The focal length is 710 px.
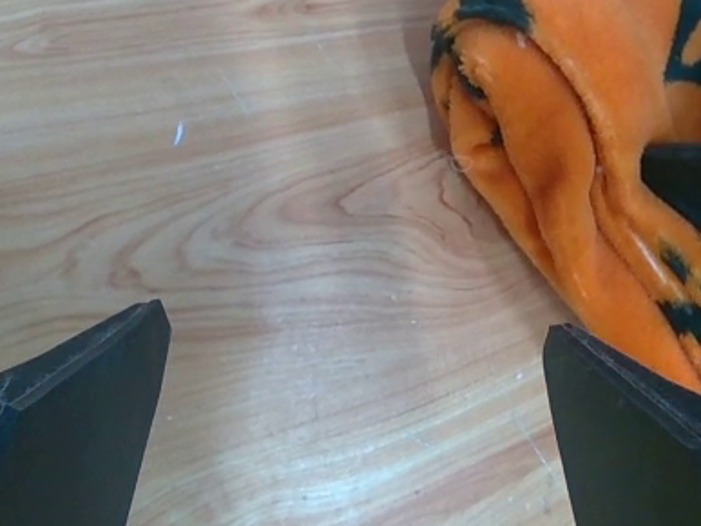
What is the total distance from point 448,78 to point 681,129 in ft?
0.255

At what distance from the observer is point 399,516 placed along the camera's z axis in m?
0.243

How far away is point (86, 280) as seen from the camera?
0.206 metres

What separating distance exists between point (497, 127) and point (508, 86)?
0.074ft

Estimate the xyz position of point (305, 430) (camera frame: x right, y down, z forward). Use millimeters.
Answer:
(-15, 54, 231)

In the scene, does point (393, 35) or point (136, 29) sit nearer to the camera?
point (136, 29)

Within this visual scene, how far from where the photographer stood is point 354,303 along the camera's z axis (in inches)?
9.45

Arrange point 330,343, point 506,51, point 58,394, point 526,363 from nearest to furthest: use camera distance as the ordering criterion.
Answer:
1. point 58,394
2. point 506,51
3. point 330,343
4. point 526,363

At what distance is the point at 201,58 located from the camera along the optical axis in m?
0.222

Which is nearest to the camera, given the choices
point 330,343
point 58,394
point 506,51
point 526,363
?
point 58,394

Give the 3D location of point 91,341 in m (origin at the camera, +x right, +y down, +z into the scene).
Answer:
(-0.044, 0.013, 0.121)

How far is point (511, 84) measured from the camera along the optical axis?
8.22 inches

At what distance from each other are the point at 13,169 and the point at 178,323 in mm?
64

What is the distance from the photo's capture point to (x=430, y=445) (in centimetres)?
25.0

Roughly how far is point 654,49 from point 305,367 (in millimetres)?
148

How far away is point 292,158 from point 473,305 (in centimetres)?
8.5

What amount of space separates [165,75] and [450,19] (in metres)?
0.090

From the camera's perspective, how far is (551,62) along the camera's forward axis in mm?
203

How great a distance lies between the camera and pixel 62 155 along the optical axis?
0.671ft

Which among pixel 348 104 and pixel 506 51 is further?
pixel 348 104

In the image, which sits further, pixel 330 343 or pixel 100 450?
pixel 330 343

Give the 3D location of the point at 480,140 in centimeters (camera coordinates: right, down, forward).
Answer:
(4.4, -4.1, 23.5)

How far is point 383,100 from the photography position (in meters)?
0.248
